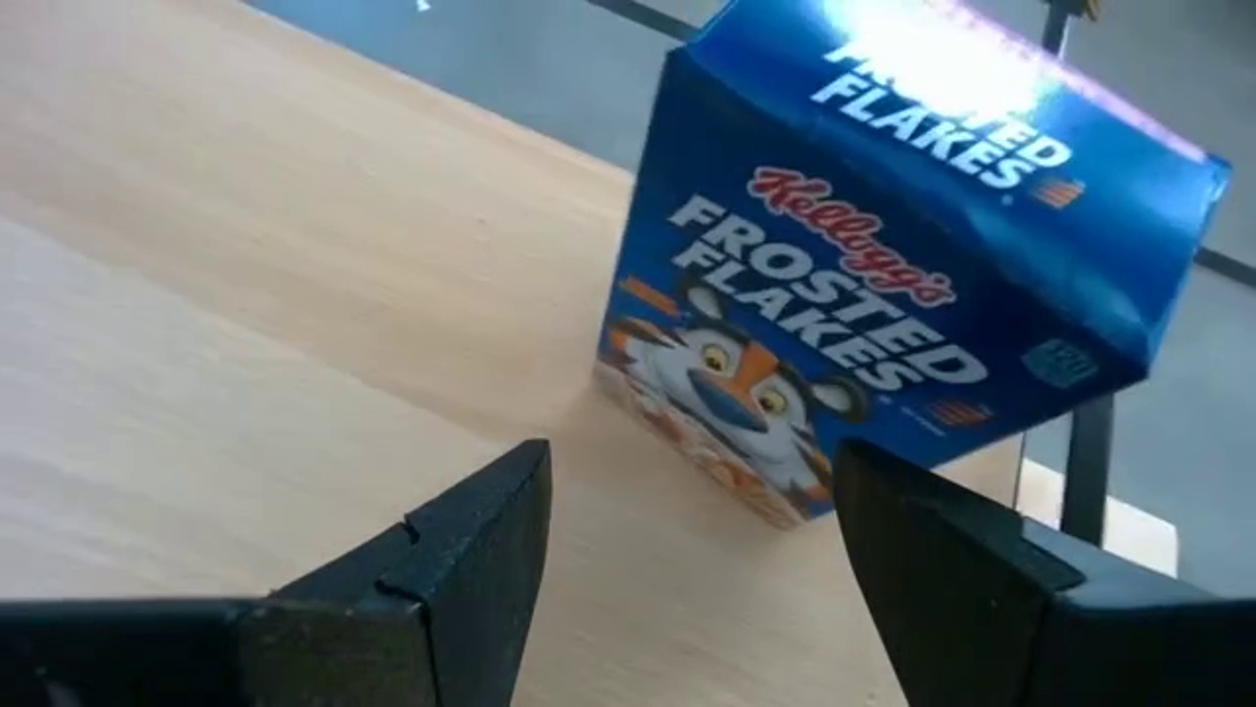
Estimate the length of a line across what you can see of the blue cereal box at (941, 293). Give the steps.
True span ≈ 7.3 cm
Opposite edges: (641, 169), (1143, 377)
Span in pixels = √((1143 - 641)² + (377 - 169)²) = 543 px
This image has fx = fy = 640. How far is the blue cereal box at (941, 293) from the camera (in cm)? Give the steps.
Distance = focal length · true span / span in pixels = 640 · 7.3 / 543 = 8.6 cm
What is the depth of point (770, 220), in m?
0.094
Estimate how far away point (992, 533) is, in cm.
7.0
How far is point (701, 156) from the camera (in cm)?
9.2
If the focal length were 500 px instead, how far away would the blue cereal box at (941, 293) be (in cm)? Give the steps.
Distance = focal length · true span / span in pixels = 500 · 7.3 / 543 = 6.7 cm
